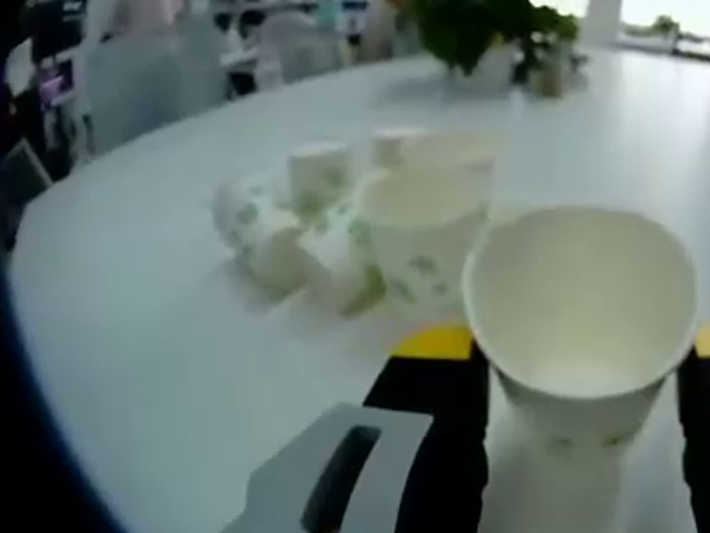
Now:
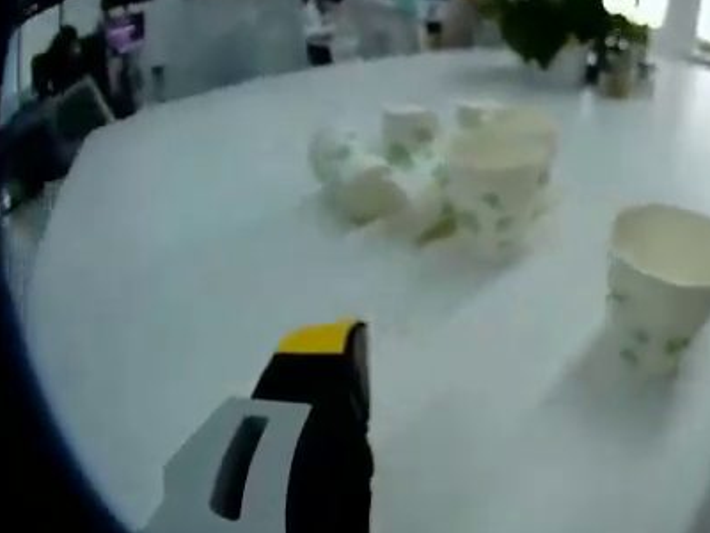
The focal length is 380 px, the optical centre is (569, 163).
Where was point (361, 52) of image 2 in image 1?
[283, 75]
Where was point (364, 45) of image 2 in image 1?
[287, 66]
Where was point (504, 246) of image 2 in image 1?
[447, 308]
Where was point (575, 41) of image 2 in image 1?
[501, 40]
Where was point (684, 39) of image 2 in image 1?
[609, 26]
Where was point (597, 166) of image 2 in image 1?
[539, 180]
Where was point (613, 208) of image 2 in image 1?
hidden
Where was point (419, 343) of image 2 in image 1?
hidden
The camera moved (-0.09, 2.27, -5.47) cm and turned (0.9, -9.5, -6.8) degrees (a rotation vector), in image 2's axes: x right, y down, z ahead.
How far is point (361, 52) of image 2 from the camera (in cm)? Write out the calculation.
Same point in image 1: (283, 75)
Lens distortion: too large to triangulate
Depth by eye ~ 223.6 cm
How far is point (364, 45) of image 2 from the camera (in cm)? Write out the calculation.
Same point in image 1: (287, 66)
Lens distortion: too large to triangulate
Depth by eye ~ 224.6 cm
